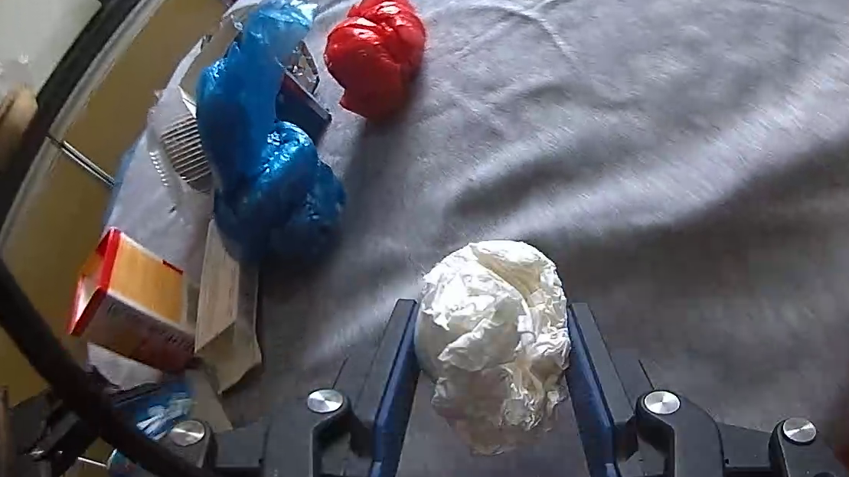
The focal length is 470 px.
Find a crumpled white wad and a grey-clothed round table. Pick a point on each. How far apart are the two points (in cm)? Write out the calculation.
Crumpled white wad: pixel (494, 338), depth ≈ 9.7 cm
Grey-clothed round table: pixel (671, 70), depth ≈ 19.0 cm
Difference across the image ≈ 11.5 cm
Depth difference = 19.0 − 9.7 = 9.3 cm
Straight-line distance = √(difference across the image² + depth difference²) = √(11.5² + 9.3²) = 14.8 cm
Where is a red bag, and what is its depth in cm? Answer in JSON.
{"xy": [376, 59], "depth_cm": 23.6}
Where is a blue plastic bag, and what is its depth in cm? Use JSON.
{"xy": [264, 178], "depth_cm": 19.8}
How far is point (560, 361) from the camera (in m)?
0.099
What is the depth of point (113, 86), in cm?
58.0
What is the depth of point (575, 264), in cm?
15.9
